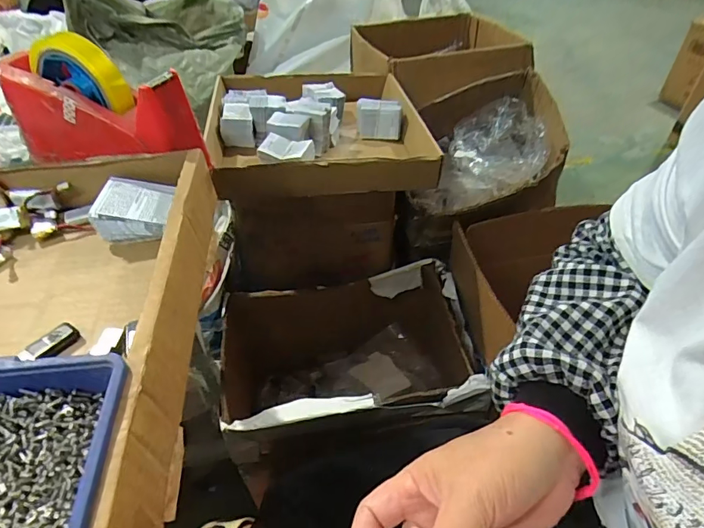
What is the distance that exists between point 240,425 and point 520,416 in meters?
0.52

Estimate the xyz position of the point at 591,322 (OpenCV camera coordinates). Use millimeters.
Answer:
(150, 37, 283)

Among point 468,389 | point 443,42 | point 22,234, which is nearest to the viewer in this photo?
point 22,234

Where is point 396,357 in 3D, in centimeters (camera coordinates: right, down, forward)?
(8.8, 18.4, 88.4)

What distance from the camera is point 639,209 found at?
29.8cm

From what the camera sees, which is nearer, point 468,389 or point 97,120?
point 97,120

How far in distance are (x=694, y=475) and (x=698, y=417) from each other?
0.02m

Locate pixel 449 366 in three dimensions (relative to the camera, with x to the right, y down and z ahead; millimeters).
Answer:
(191, 201, 882)

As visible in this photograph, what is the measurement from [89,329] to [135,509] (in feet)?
0.58

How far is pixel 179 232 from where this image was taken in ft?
1.08

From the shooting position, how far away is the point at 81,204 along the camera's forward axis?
430 mm

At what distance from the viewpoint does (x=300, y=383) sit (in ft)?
3.35

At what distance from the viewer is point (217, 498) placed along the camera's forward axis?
959 millimetres

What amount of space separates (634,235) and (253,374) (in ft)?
2.83

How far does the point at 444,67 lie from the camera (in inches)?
37.58

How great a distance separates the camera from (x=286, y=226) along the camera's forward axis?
32.16 inches

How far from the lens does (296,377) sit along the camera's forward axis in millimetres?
1037

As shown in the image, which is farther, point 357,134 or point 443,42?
point 443,42

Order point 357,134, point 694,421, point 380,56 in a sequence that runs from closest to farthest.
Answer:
point 694,421, point 357,134, point 380,56

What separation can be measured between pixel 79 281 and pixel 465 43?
117.9 centimetres

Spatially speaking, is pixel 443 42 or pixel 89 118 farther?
pixel 443 42

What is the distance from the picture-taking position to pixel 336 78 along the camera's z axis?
908mm

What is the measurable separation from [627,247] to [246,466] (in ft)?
2.24
